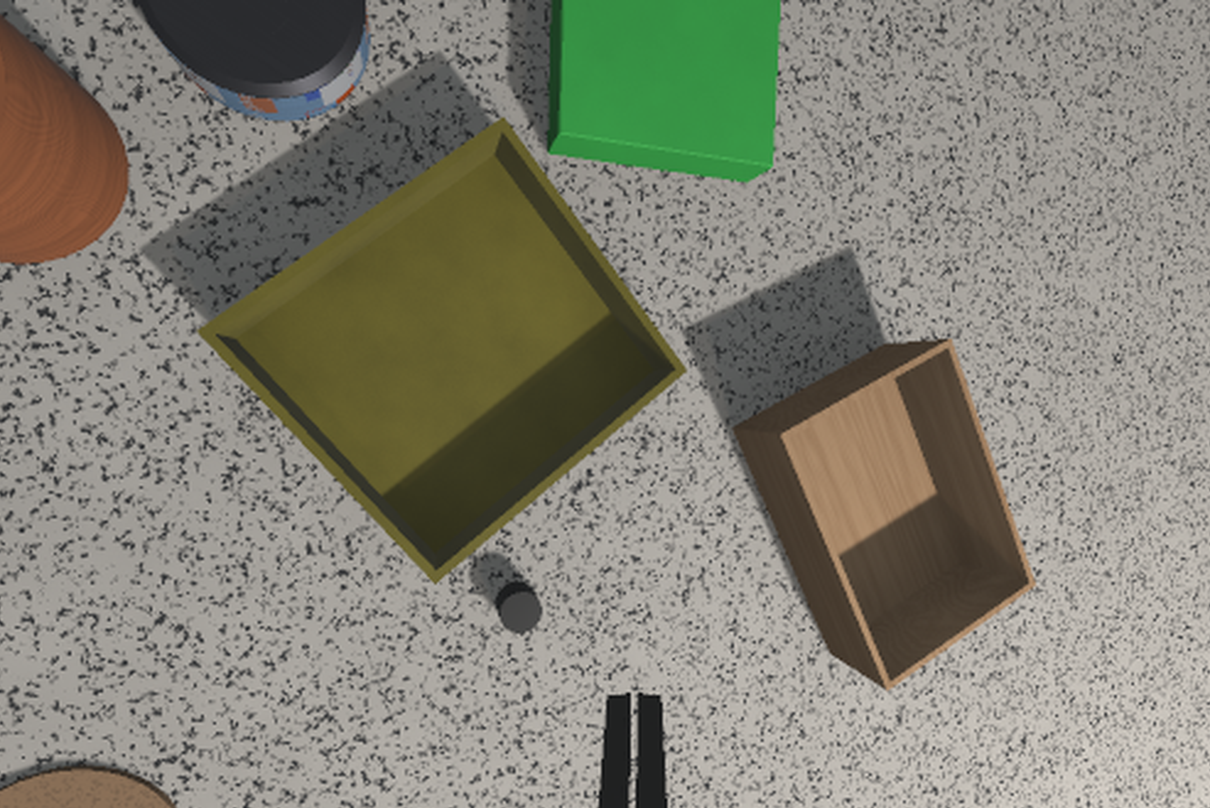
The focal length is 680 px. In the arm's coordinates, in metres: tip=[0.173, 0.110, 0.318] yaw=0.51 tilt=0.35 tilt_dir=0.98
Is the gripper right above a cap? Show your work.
Cap: at (519, 607)
Where the gripper would land: (490, 502)
Error right in the picture ~ 0.012 m
Error up in the picture ~ -0.052 m
Picture right, in the arm's axes = (cos(yaw), sin(yaw)) = (cos(0.51), sin(0.51)) = (0.873, 0.488)
Picture up, in the arm's axes = (-sin(yaw), cos(yaw)) = (-0.488, 0.873)
Move = error right * picture right + error up * picture up = 0.012 * (0.873, 0.488) + (-0.052) * (-0.488, 0.873) = (0.036, -0.040) m
Target = tip + move = (0.173, 0.110) + (0.036, -0.040) = (0.209, 0.070) m
Distance to move = sqrt(0.036**2 + (-0.040)**2) = 0.054 m
Lined up (within 0.02 m)? 0.054 >= 0.02, so no
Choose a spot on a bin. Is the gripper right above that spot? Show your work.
Bin: at (889, 507)
Where the gripper would land: (490, 502)
Error right in the picture ~ 0.248 m
Error up in the picture ~ -0.014 m
Picture right, in the arm's axes = (cos(yaw), sin(yaw)) = (cos(0.51), sin(0.51)) = (0.873, 0.488)
Picture up, in the arm's axes = (-sin(yaw), cos(yaw)) = (-0.488, 0.873)
Move = error right * picture right + error up * picture up = 0.248 * (0.873, 0.488) + (-0.014) * (-0.488, 0.873) = (0.223, 0.109) m
Target = tip + move = (0.173, 0.110) + (0.223, 0.109) = (0.396, 0.219) m
Distance to move = sqrt(0.223**2 + 0.109**2) = 0.248 m
Lined up (within 0.02 m)? 0.248 >= 0.02, so no
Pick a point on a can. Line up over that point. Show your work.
Can: at (266, 50)
Where the gripper would land: (490, 502)
Error right in the picture ~ -0.091 m
Error up in the picture ~ 0.195 m
Picture right, in the arm's axes = (cos(yaw), sin(yaw)) = (cos(0.51), sin(0.51)) = (0.873, 0.488)
Picture up, in the arm's axes = (-sin(yaw), cos(yaw)) = (-0.488, 0.873)
Move = error right * picture right + error up * picture up = -0.091 * (0.873, 0.488) + 0.195 * (-0.488, 0.873) = (-0.175, 0.126) m
Target = tip + move = (0.173, 0.110) + (-0.175, 0.126) = (-0.002, 0.236) m
Distance to move = sqrt((-0.175)**2 + 0.126**2) = 0.216 m
Lined up to begin with (within 0.02 m)? 0.216 >= 0.02, so no
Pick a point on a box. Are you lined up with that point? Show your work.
Box: at (666, 84)
Where the gripper would land: (490, 502)
Error right in the picture ~ 0.084 m
Error up in the picture ~ 0.209 m
Picture right, in the arm's axes = (cos(yaw), sin(yaw)) = (cos(0.51), sin(0.51)) = (0.873, 0.488)
Picture up, in the arm's axes = (-sin(yaw), cos(yaw)) = (-0.488, 0.873)
Move = error right * picture right + error up * picture up = 0.084 * (0.873, 0.488) + 0.209 * (-0.488, 0.873) = (-0.029, 0.223) m
Target = tip + move = (0.173, 0.110) + (-0.029, 0.223) = (0.144, 0.333) m
Distance to move = sqrt((-0.029)**2 + 0.223**2) = 0.225 m
Lined up (within 0.02 m)? 0.225 >= 0.02, so no
